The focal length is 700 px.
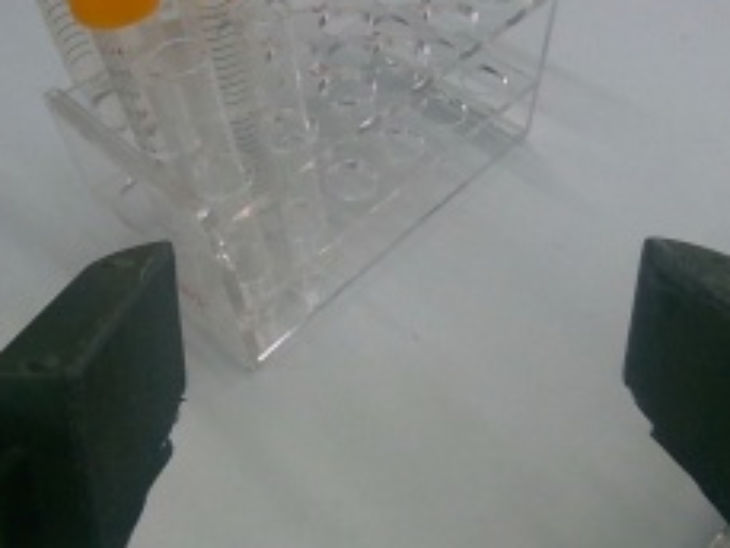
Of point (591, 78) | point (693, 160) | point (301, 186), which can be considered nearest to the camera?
point (301, 186)

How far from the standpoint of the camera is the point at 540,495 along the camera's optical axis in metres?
0.202

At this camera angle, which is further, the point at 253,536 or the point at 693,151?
the point at 693,151

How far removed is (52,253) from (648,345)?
0.232 metres

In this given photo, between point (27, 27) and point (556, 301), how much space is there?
0.297 metres

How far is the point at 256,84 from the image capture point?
19.3cm

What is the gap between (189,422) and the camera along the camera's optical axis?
218mm

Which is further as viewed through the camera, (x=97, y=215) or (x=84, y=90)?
(x=97, y=215)

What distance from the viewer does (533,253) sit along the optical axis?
25.7cm

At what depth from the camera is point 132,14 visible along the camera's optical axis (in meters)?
0.156

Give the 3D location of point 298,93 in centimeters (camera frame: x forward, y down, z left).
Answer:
(20.7, -5.4, 2.0)

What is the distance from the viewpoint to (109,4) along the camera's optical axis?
0.153 meters

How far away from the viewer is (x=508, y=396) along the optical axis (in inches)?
8.72

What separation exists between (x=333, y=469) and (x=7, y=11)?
0.307m

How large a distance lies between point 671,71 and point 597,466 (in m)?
0.200

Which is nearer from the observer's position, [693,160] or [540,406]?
[540,406]

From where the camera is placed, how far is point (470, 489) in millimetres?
203

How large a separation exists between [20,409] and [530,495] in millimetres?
165

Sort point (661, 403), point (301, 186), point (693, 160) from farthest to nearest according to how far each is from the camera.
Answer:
1. point (693, 160)
2. point (301, 186)
3. point (661, 403)

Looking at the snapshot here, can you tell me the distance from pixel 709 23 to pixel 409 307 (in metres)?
0.224

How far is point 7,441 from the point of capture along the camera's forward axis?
0.226ft

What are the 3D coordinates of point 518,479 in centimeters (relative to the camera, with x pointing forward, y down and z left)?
(20.4, 6.1, -4.5)

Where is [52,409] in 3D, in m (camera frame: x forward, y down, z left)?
(0.068, 0.013, 0.031)
